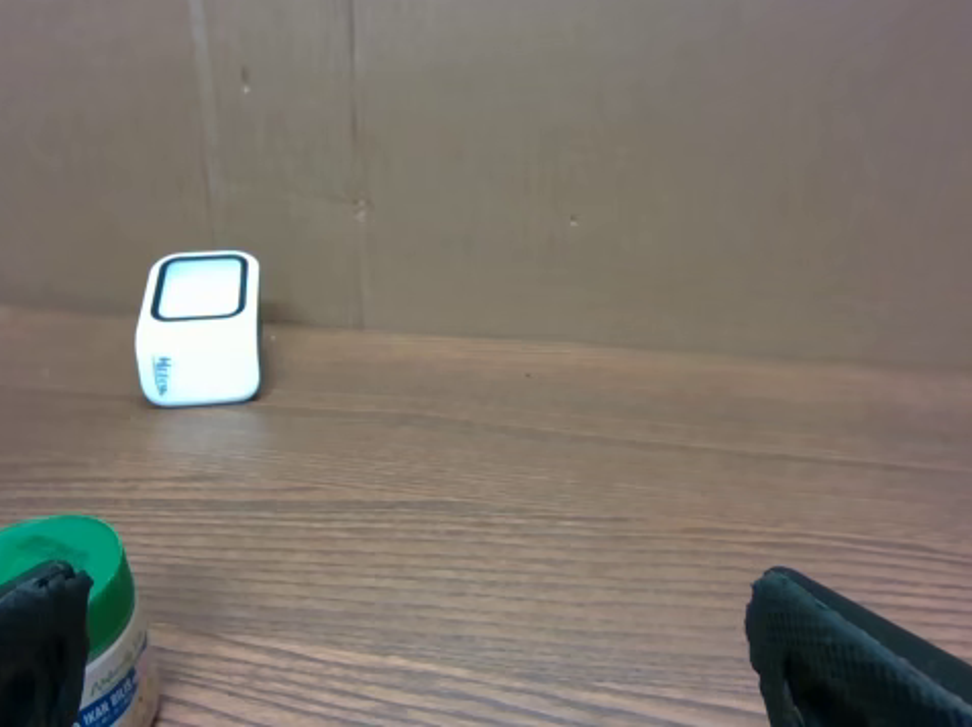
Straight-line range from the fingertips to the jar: 8 inches.
